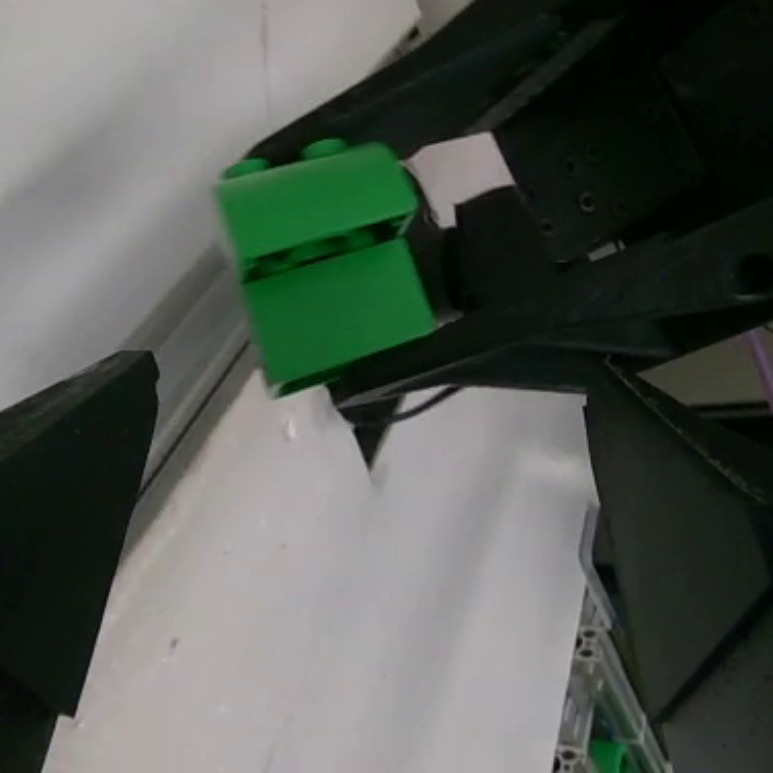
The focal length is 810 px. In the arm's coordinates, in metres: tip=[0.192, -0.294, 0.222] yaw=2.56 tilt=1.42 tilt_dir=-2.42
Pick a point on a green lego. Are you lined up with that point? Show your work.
Green lego: pixel (312, 228)
Where the gripper would land, going straight down: (365, 378)
Gap right in the image ≈ -0.023 m
Gap up in the image ≈ 0.019 m
Image right, in the arm's axes = (cos(yaw), sin(yaw)) = (cos(2.56), sin(2.56)) = (-0.836, 0.549)
Image up, in the arm's axes = (-sin(yaw), cos(yaw)) = (-0.549, -0.836)
Move = gap right · image right + gap up · image up = -0.023 · (-0.836, 0.549) + 0.019 · (-0.549, -0.836) = (0.009, -0.029) m
Goal = tip + move = (0.192, -0.294) + (0.009, -0.029) = (0.201, -0.323) m
Length of the move = √(0.009² + (-0.029)²) = 0.030 m
Lined up (within 0.02 m)? 0.030 ≥ 0.02, so no
